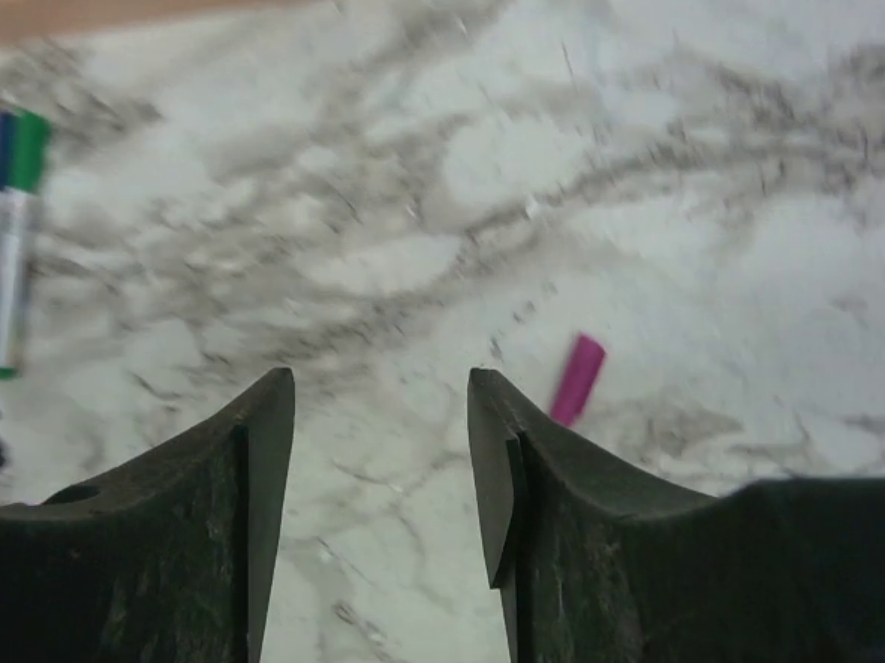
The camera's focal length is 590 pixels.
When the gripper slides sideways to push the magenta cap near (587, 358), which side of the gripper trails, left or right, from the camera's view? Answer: Left.
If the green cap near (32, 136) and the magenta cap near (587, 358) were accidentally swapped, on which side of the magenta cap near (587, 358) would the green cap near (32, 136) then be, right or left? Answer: Right.
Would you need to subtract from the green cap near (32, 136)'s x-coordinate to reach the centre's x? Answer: No.
